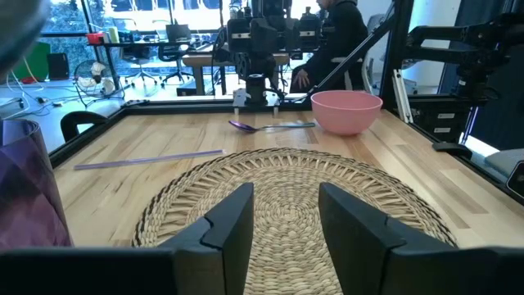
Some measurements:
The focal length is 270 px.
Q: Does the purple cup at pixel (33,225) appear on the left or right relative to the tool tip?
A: left
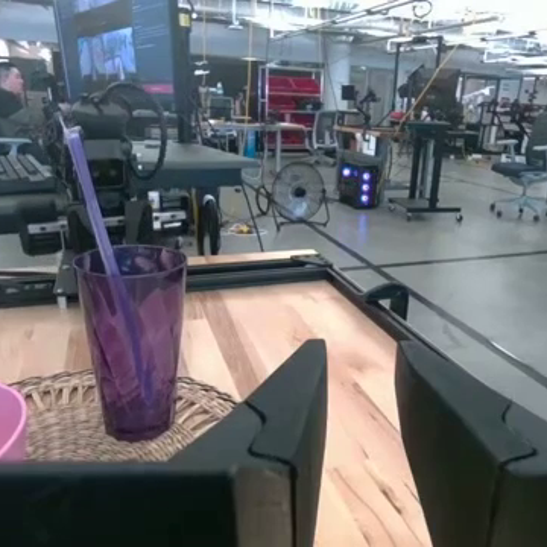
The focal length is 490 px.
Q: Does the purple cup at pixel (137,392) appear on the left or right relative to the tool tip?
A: left
